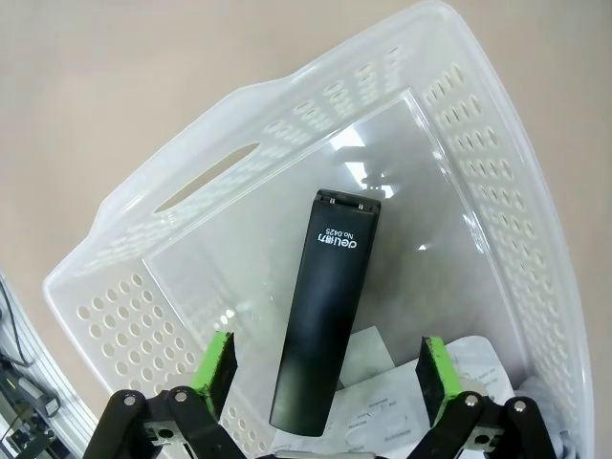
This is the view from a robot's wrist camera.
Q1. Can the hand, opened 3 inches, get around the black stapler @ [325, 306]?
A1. Yes

